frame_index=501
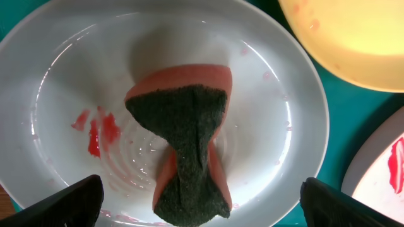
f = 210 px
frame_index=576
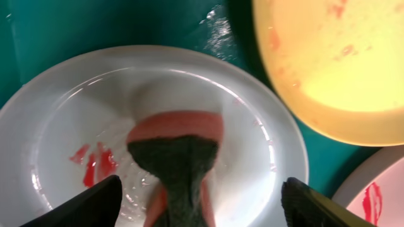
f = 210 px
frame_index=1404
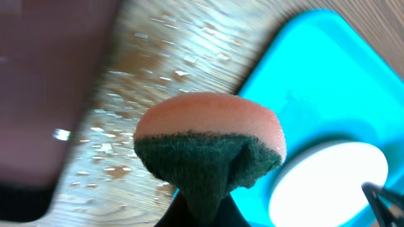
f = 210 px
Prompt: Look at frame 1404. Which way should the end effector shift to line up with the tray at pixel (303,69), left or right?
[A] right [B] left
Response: A

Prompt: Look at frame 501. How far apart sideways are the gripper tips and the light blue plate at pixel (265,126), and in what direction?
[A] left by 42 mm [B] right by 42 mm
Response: B

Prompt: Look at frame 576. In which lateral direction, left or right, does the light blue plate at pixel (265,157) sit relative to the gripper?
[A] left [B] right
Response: B

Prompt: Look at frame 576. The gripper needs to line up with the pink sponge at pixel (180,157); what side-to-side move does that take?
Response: left by 10 mm

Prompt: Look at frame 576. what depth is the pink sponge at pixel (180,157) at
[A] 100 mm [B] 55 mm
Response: A

